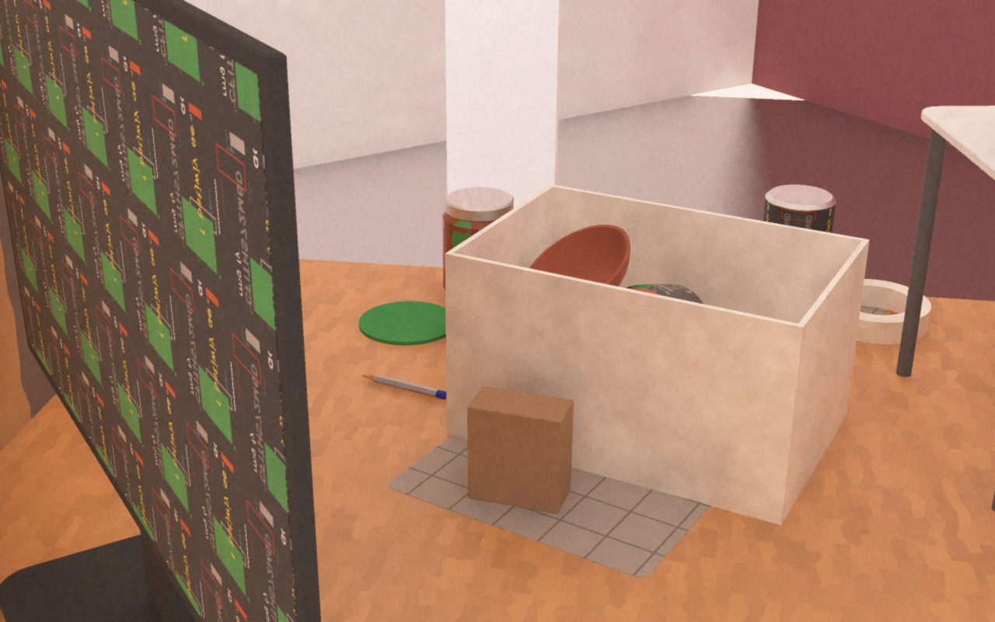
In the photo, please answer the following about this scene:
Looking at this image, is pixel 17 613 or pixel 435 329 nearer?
pixel 17 613

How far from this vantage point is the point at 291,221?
50.7cm

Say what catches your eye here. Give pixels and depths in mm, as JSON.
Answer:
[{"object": "coaster", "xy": [404, 323], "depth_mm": 1356}]

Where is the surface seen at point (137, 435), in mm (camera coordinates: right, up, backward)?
(-217, -75, -796)

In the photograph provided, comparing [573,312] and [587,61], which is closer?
[573,312]

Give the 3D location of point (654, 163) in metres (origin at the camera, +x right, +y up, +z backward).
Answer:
(0.577, 0.540, -4.839)

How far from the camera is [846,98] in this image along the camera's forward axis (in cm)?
544.8

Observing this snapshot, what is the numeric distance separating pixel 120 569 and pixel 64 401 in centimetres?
13.9

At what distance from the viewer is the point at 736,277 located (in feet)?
3.89

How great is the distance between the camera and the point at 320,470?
3.604 ft

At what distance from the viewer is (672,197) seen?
4.50 metres

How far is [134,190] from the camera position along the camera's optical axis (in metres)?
0.68

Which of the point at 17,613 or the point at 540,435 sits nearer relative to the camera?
the point at 17,613

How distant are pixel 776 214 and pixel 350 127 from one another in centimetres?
358.9

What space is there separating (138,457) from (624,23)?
479.4 centimetres

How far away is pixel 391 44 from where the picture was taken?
4806 mm

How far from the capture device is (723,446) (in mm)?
1027

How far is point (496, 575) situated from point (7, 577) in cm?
35.1
